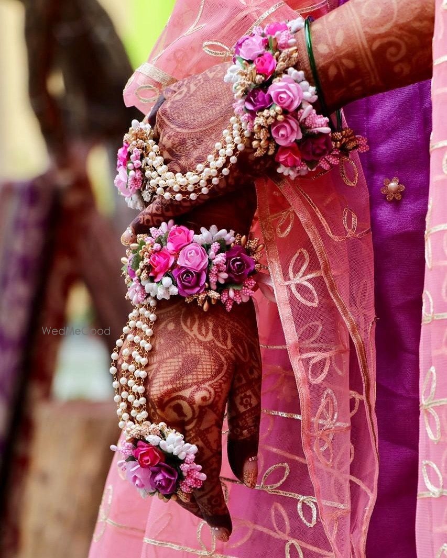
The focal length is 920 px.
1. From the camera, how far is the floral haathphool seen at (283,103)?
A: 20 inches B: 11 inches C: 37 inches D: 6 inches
A
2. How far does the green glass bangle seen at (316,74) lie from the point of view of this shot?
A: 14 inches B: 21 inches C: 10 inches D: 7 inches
B
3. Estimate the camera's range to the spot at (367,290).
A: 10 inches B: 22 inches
B
